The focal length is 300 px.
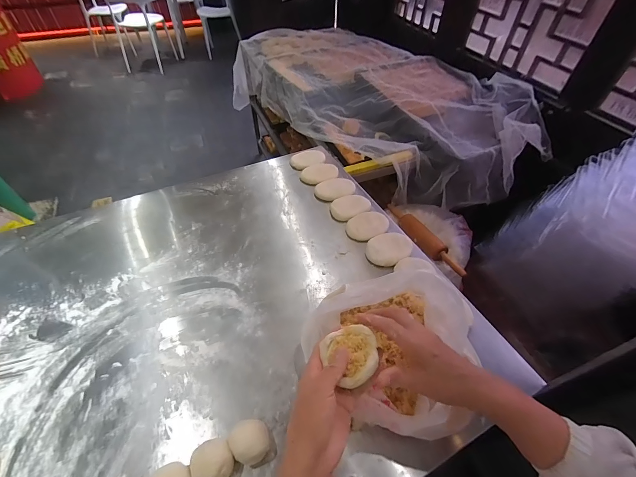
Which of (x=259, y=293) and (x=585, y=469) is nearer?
(x=585, y=469)

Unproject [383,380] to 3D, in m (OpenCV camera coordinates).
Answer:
(0.075, 0.162, 0.339)

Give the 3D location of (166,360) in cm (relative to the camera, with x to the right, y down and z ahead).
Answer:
(-25.6, 20.6, 50.3)

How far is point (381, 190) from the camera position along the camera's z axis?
139.4cm

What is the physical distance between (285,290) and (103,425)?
34.4cm

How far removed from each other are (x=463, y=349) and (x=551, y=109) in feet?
3.086

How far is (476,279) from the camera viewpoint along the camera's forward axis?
1.008 metres

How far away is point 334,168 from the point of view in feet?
2.771

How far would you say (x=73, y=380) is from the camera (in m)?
0.483

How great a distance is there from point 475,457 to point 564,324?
0.489m

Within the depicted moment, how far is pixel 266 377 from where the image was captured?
0.495 meters

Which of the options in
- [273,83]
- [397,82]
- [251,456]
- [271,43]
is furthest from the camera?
[271,43]

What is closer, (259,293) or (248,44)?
(259,293)

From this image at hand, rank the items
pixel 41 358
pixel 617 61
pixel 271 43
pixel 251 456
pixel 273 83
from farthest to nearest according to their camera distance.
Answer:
1. pixel 271 43
2. pixel 273 83
3. pixel 617 61
4. pixel 41 358
5. pixel 251 456

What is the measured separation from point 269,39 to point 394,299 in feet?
5.745

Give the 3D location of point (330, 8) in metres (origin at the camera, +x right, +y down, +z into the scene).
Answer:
(0.087, -1.642, 2.128)

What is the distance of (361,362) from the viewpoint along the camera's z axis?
0.360 meters

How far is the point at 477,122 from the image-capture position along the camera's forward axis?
3.434 ft

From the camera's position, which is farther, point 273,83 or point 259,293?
point 273,83

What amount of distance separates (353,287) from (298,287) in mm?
144

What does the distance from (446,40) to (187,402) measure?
1658mm

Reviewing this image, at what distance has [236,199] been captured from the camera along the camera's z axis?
0.781 meters

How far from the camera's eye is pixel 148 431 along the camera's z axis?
1.431 feet
